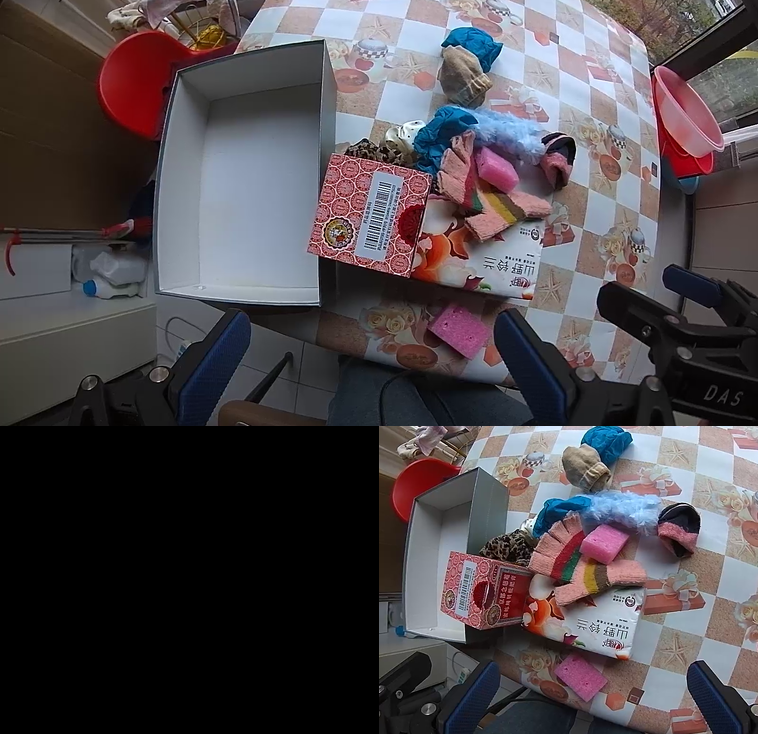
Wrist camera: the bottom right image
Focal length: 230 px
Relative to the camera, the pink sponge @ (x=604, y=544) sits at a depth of 10.9 in.
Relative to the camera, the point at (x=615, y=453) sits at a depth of 12.2 in.
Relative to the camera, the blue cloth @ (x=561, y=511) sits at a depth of 10.9 in.
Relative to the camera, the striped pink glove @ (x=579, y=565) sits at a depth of 11.3 in.
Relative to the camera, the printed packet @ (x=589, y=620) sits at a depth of 10.6 in.
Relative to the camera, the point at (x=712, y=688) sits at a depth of 2.8 in.
